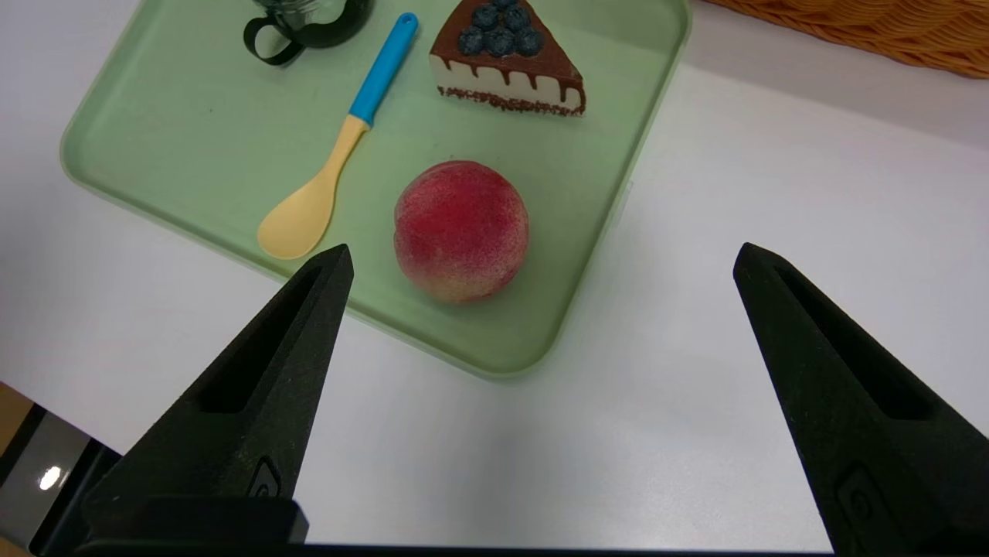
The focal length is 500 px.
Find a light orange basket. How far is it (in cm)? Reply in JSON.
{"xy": [872, 35], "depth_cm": 28.3}
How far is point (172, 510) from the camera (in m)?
0.055
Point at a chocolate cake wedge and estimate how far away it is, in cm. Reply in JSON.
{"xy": [505, 65], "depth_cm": 27.9}
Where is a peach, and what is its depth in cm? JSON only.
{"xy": [462, 230], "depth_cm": 23.6}
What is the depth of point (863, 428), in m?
0.072
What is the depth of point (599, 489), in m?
0.270
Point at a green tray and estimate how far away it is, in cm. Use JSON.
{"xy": [193, 154], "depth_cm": 35.0}
